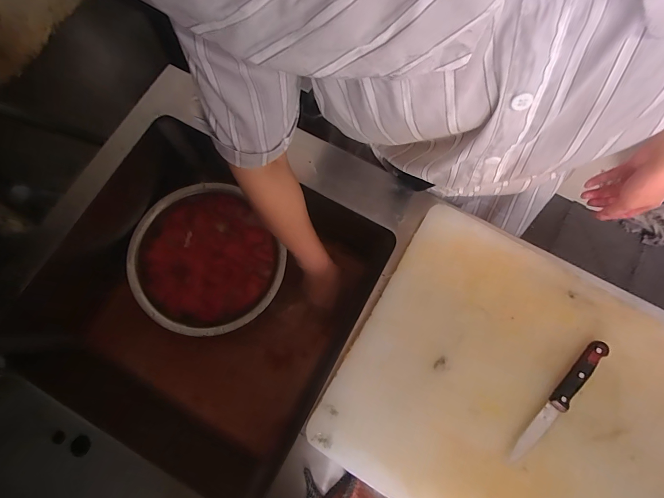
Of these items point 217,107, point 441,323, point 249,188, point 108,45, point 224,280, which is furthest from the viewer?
point 108,45

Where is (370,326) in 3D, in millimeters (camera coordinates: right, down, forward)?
(45, 95, 405)

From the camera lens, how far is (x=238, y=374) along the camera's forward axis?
591mm

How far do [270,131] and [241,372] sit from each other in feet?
1.492

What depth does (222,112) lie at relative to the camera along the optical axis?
0.280 metres

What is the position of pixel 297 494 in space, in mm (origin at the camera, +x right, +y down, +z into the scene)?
(-43, 293, 387)

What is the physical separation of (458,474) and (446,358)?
0.124m

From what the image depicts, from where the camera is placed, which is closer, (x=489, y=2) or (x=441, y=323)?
(x=489, y=2)

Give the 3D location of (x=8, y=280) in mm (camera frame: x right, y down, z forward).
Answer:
(-433, 42, 423)

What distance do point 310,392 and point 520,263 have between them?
0.370 metres

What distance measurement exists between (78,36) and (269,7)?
0.940 metres

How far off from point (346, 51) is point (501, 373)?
0.385 metres

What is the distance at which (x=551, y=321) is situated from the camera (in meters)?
0.425

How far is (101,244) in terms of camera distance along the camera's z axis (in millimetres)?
518

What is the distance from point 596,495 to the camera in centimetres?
36.9

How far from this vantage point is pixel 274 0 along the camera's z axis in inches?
6.84

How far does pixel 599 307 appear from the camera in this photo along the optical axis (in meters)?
0.427

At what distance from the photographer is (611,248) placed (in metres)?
1.291

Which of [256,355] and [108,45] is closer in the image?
[256,355]

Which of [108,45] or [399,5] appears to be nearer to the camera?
[399,5]

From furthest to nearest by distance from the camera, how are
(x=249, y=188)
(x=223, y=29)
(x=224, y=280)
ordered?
(x=224, y=280) > (x=249, y=188) > (x=223, y=29)

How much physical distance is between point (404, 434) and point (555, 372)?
196 mm

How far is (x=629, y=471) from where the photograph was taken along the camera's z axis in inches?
14.86
